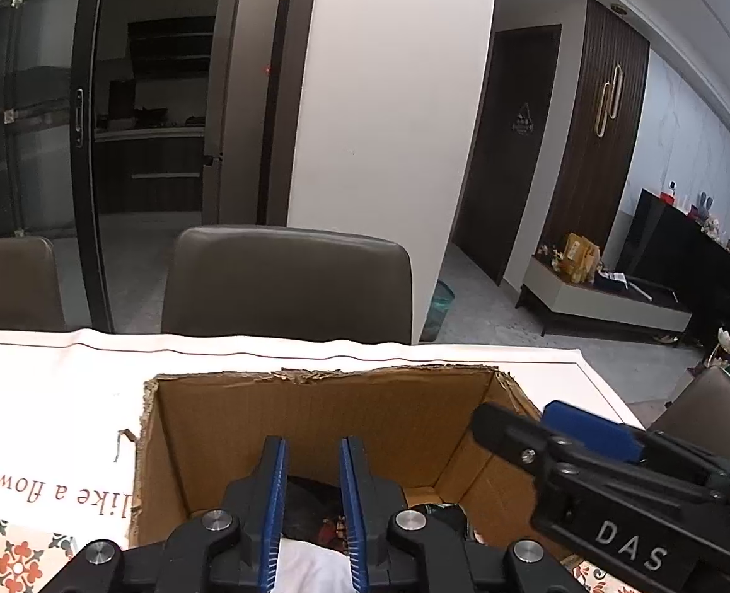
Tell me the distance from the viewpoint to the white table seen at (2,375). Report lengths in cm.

about 31.8 centimetres

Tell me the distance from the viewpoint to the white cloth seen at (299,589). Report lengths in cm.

about 16.3 centimetres

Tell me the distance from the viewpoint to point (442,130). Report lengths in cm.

about 122.8 centimetres

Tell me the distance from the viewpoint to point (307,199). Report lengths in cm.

about 125.4 centimetres

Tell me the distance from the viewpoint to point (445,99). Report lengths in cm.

about 117.4 centimetres

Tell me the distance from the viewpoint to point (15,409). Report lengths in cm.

about 28.5 centimetres

